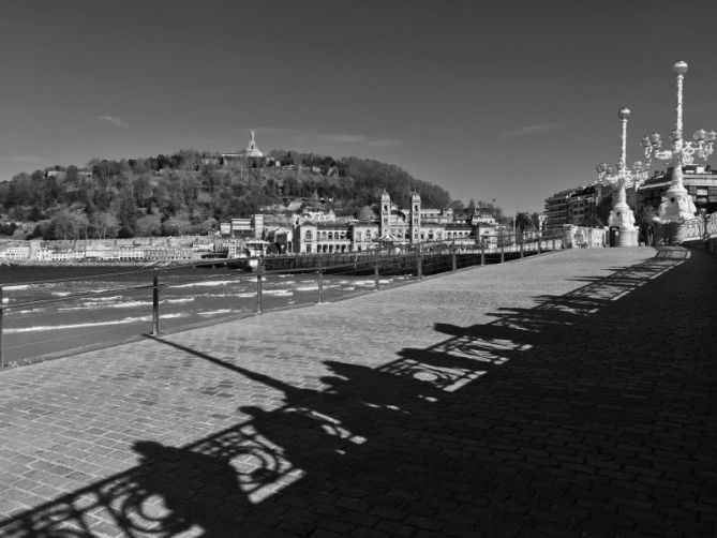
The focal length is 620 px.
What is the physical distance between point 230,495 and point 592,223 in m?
69.1

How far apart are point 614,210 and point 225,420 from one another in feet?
136

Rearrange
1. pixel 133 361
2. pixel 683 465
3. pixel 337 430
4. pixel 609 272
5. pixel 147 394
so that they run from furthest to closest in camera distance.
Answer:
pixel 609 272 → pixel 133 361 → pixel 147 394 → pixel 337 430 → pixel 683 465

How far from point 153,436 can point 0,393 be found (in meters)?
2.23

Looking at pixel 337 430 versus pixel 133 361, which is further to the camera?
pixel 133 361

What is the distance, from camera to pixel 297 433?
4.35 metres

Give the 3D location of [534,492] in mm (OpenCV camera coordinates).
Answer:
(951, 1209, 3346)

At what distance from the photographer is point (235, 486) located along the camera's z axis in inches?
136

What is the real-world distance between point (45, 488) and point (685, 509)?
3.42m

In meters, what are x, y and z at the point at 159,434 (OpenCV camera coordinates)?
(-1.40, 1.17, 4.35)

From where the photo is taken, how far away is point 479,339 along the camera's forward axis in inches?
316

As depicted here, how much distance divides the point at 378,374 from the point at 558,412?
190 cm

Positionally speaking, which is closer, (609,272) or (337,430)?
(337,430)

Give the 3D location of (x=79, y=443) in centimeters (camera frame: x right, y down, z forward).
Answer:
(-188, 118, 418)

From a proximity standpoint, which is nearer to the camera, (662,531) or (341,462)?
(662,531)

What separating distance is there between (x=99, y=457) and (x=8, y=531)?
947 millimetres

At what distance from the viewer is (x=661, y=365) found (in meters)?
6.30

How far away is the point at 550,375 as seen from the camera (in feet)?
19.7

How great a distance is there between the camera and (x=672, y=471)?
3.61m

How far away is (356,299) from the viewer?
13305 mm

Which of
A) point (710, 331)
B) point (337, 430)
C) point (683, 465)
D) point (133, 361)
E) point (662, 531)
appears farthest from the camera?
point (710, 331)

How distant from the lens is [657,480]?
3.48 metres

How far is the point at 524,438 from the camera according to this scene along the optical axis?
13.8 feet
